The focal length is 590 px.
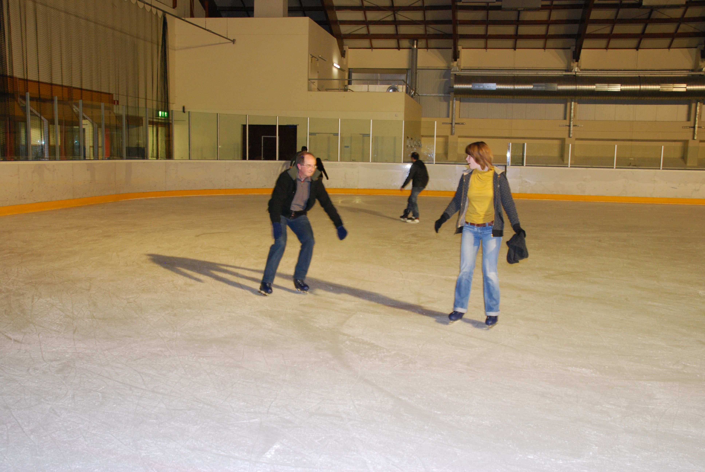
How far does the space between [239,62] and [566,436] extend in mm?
22664

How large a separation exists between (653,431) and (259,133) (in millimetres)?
16978

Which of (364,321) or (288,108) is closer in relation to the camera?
(364,321)

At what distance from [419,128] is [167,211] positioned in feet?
47.7

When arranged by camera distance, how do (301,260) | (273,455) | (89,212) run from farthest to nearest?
(89,212), (301,260), (273,455)

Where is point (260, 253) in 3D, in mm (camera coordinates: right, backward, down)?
(-1212, -7809, 231)

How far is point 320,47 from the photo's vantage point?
24875 mm

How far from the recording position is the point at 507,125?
29.0 m

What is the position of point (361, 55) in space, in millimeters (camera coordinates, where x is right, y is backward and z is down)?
(439, -29469, -8981)

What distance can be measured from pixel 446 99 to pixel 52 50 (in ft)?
59.7

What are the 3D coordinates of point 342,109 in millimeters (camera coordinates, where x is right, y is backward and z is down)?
(-401, -23141, -4949)

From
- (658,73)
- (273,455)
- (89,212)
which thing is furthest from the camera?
(658,73)

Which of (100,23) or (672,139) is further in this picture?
(672,139)

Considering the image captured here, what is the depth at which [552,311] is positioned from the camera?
5.20 metres

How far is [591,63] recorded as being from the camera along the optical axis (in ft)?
92.6

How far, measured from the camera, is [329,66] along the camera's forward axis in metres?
26.5

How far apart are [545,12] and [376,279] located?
23531 millimetres

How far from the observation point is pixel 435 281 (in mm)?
6410

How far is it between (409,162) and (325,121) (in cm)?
319

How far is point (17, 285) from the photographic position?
5.73 meters

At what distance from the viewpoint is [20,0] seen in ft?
51.5

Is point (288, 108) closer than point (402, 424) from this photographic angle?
No

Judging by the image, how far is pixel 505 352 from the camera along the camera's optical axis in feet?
13.4
